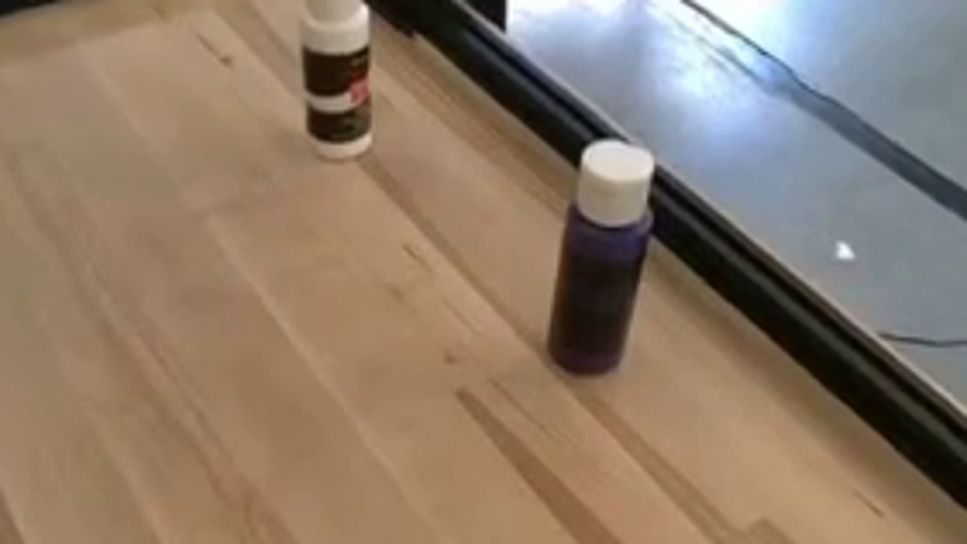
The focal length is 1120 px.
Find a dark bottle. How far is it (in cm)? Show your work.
Location: (610, 218)
Endpoints: (561, 251), (643, 265)
Span in pixels = sqrt((643 - 561)^2 + (265 - 251)^2) = 83 px
Actual span: about 3.2 cm
Distance = focal length * actual span / span in pixels = 1120 * 3.2 / 83 = 43.2 cm
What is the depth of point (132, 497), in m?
0.429
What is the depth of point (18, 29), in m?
0.664
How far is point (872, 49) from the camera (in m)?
2.320
